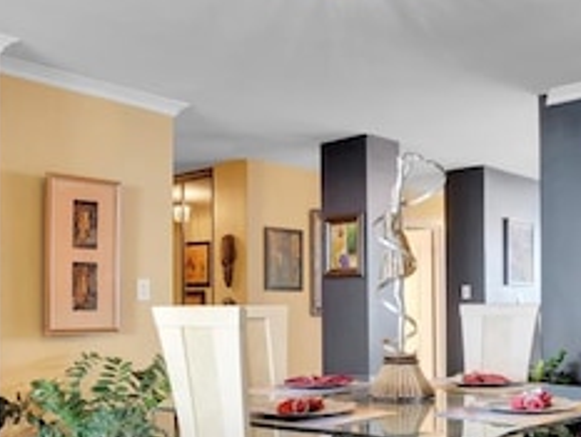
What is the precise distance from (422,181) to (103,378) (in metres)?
2.28

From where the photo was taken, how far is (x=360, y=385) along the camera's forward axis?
9.69 feet

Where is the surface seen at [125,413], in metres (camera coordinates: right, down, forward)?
(-0.84, 1.01, 3.82)

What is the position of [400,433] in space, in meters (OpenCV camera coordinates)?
(0.29, 0.57, 1.89)

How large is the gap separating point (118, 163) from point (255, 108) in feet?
3.31

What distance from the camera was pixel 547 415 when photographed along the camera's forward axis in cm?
206

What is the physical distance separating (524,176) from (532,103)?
2851 millimetres

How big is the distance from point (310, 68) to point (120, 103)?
1250mm

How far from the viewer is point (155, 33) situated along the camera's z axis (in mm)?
3787

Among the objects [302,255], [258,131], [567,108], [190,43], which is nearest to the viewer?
[190,43]

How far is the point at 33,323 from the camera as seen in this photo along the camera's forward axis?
4.26 meters

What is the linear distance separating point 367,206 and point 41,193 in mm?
2554

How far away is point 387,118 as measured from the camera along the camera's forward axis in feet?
17.7

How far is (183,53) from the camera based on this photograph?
4.07 meters

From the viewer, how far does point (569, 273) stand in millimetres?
4474

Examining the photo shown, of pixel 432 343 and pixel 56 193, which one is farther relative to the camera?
pixel 432 343

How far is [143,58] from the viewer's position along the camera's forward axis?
415cm

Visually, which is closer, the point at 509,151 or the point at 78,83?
the point at 78,83

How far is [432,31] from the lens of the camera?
3710 mm

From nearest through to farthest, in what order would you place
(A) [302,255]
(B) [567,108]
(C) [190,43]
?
(C) [190,43], (B) [567,108], (A) [302,255]

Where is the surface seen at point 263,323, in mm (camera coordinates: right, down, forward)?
(-125, 519, 3598)

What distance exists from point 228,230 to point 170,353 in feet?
15.5
